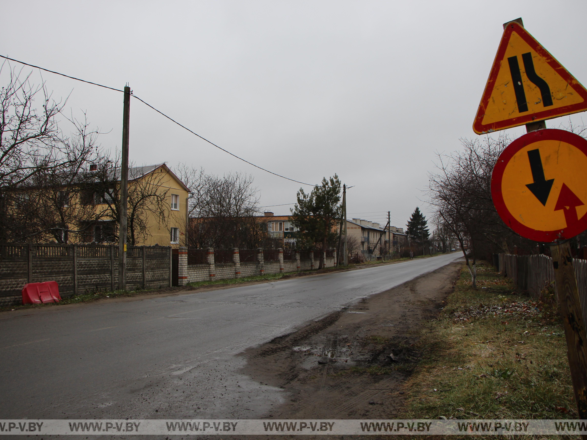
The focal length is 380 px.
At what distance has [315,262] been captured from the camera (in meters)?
37.7

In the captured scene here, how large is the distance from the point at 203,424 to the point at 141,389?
125 centimetres

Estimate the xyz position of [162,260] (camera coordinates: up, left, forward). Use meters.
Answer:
(-1.96, 6.32, 18.39)

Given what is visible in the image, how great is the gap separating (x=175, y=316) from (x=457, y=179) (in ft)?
36.5

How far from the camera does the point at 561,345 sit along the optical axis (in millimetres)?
5307

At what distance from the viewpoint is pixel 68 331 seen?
7487mm

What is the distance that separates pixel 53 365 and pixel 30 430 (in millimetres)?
2052

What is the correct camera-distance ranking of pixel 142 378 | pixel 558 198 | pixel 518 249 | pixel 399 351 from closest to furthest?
pixel 558 198
pixel 142 378
pixel 399 351
pixel 518 249

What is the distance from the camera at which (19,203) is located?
12666mm

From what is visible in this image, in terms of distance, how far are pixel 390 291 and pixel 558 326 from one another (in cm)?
870

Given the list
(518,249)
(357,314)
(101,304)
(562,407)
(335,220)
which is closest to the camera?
(562,407)

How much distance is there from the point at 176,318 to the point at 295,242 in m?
30.2

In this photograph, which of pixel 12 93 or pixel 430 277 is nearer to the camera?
pixel 12 93

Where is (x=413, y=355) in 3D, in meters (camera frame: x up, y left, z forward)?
(-2.10, -1.86, 5.84)

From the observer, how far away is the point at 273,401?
4.10 meters

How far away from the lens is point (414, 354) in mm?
5896

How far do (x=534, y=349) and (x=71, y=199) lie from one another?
1883 centimetres

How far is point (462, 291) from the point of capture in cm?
1401

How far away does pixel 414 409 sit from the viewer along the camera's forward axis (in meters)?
3.71

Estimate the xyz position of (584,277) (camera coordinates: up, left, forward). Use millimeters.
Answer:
(-929, -4697, 6041)

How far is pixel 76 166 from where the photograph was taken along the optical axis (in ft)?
52.9

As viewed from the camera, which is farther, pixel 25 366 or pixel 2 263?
pixel 2 263

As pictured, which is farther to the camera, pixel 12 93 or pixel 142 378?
pixel 12 93
